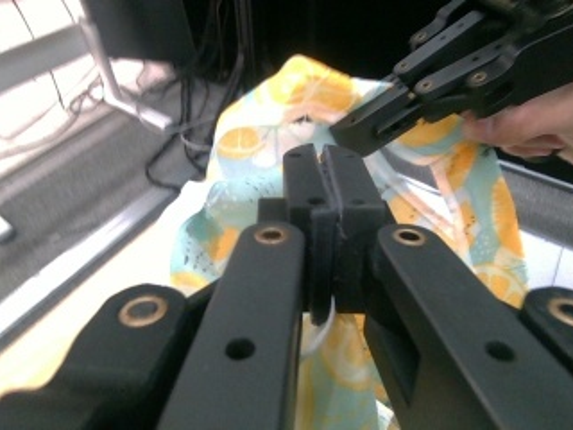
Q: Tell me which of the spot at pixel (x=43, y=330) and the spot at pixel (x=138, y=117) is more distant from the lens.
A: The spot at pixel (x=138, y=117)
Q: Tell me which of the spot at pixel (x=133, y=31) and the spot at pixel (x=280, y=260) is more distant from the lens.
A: The spot at pixel (x=133, y=31)
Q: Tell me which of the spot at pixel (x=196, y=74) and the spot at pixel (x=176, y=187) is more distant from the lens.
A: The spot at pixel (x=196, y=74)
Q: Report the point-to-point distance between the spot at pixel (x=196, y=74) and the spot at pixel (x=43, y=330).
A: 1.77 m
